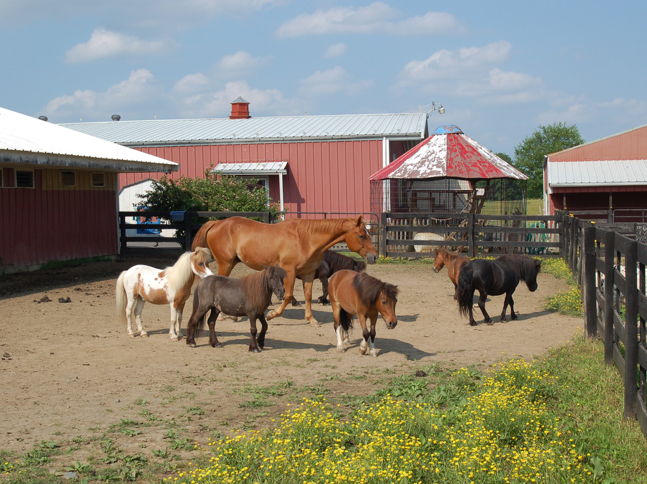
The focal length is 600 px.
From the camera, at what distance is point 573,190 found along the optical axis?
89.7 ft

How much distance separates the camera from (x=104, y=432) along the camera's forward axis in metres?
4.66

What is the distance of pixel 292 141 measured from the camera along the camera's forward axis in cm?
2347

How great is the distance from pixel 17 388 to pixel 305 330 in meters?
4.05

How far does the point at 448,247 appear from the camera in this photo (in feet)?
59.6

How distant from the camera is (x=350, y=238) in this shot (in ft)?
30.6

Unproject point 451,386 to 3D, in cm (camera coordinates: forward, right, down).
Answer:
(566, 121, 136)

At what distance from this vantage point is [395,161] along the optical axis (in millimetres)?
20469

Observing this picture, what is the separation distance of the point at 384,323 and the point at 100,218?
10.4m

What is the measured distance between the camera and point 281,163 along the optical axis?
23.4 metres

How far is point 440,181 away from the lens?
2255 cm

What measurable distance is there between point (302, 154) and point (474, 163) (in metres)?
7.17

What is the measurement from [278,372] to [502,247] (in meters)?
12.9

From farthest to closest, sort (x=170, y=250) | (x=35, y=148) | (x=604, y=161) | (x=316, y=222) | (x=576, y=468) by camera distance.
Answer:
1. (x=604, y=161)
2. (x=170, y=250)
3. (x=35, y=148)
4. (x=316, y=222)
5. (x=576, y=468)

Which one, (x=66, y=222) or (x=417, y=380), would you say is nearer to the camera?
(x=417, y=380)

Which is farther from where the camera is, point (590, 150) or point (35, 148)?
point (590, 150)

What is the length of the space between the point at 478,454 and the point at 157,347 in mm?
4920

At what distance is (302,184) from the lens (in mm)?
23375

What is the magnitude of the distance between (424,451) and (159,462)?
5.95ft

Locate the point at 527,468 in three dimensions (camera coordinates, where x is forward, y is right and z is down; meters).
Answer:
(3.66, 1.24, 1.38)

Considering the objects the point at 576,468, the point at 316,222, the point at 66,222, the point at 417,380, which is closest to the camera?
the point at 576,468

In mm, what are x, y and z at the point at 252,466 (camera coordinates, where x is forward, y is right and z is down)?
(3855, -456, 1445)

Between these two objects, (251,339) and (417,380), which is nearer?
(417,380)
